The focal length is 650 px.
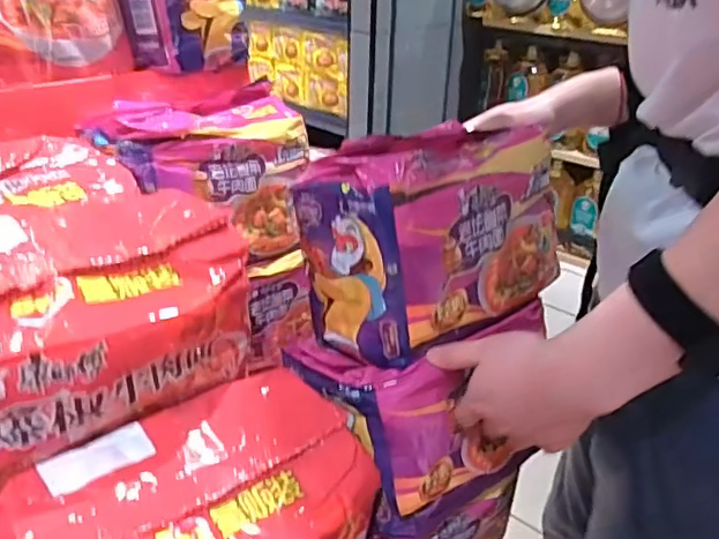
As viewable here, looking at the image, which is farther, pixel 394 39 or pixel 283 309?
pixel 394 39

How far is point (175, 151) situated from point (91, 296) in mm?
239

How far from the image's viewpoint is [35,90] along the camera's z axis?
23.47 inches

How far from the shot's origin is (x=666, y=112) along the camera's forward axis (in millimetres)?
466

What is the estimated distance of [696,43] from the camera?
1.356ft

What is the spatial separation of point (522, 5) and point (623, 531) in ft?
7.68

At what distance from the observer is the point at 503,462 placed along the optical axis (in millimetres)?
536

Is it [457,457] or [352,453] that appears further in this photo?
[457,457]

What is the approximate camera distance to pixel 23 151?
546mm

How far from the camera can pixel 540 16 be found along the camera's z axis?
2472mm

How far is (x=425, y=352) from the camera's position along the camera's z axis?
464 millimetres

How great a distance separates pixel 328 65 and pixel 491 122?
2.29 metres

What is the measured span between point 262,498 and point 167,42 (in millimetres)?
466

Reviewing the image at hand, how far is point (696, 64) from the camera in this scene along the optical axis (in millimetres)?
424

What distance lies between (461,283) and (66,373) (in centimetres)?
25.8

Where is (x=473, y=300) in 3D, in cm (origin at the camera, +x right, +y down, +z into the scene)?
(8.6, 2.3, 47.6)

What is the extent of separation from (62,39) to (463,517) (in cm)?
55.8

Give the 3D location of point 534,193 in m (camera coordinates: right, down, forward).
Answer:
(0.141, -0.061, 0.510)

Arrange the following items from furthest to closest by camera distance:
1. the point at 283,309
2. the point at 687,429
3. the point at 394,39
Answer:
the point at 394,39
the point at 283,309
the point at 687,429

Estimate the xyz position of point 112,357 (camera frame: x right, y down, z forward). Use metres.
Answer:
(-0.134, 0.048, 0.361)

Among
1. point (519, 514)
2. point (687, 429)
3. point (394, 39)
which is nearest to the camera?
point (687, 429)

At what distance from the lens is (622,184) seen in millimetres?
538

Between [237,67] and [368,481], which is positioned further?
[237,67]
